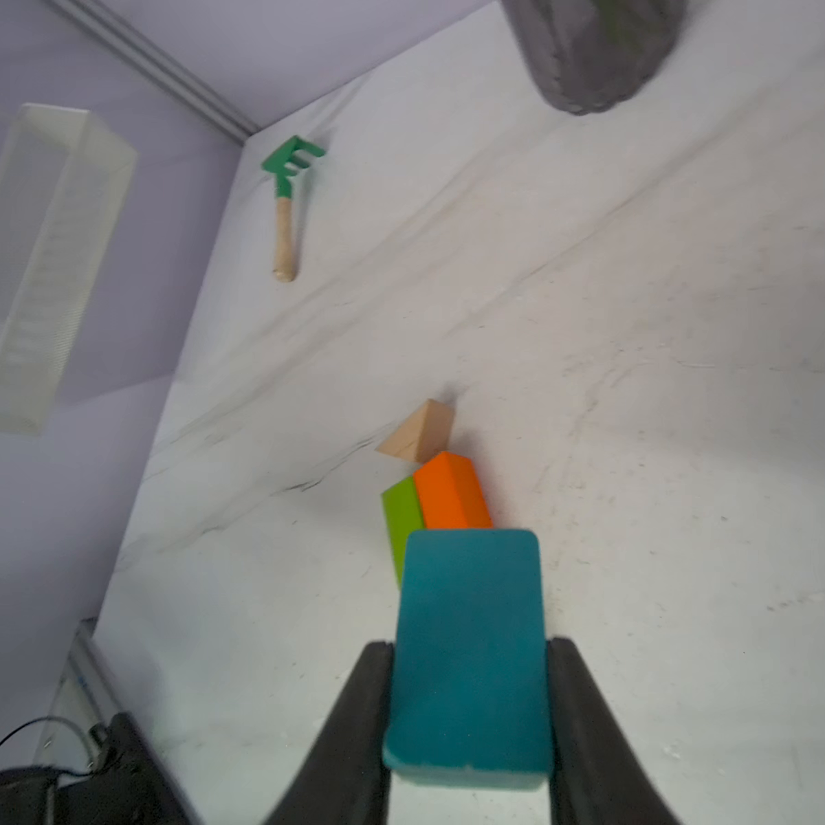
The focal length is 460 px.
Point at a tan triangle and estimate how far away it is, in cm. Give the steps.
Pixel: (419, 439)
Opposite edges: (401, 458), (452, 409)
Span in pixels = sqrt((452 - 401)**2 + (458 - 409)**2) = 71 px
Physical span ~ 4.7 cm
Depth = focal length * physical span / span in pixels = 460 * 4.7 / 71 = 30.5 cm
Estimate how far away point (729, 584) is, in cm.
20.9
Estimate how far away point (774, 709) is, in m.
0.189
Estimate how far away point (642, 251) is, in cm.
27.4
